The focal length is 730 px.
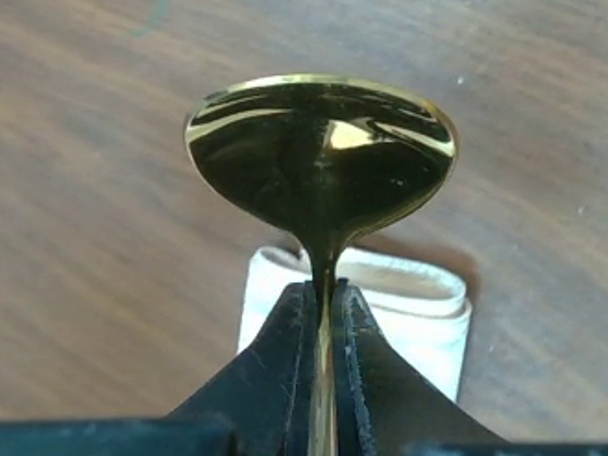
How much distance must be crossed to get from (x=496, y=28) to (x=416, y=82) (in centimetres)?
3.1

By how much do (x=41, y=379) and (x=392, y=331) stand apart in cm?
17.8

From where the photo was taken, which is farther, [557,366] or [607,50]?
[557,366]

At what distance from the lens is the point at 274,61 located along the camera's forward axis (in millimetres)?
261

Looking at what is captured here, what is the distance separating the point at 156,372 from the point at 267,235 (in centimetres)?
8.2

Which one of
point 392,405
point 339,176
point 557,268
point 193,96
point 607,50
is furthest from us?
point 193,96

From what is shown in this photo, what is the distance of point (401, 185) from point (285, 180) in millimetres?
19

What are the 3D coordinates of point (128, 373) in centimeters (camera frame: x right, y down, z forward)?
(-7.5, 6.2, 31.5)

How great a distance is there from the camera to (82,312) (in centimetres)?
31.6

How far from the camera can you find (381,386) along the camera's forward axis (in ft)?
0.301

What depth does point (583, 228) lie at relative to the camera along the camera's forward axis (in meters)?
0.236

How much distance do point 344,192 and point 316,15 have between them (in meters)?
0.148

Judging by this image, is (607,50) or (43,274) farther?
(43,274)

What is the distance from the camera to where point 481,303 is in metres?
0.254

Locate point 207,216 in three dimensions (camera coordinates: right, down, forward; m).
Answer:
(-0.037, -0.004, 0.284)

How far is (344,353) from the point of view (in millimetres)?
105

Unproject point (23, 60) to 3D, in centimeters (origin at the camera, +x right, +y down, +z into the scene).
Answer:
(-11.5, -6.9, 29.9)

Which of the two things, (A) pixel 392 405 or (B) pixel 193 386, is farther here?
(B) pixel 193 386

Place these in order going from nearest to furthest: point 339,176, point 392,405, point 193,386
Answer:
point 392,405 < point 339,176 < point 193,386

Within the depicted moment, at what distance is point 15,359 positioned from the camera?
33.6cm

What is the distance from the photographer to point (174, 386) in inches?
12.12

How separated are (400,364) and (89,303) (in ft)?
0.782

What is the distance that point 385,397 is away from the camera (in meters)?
0.088
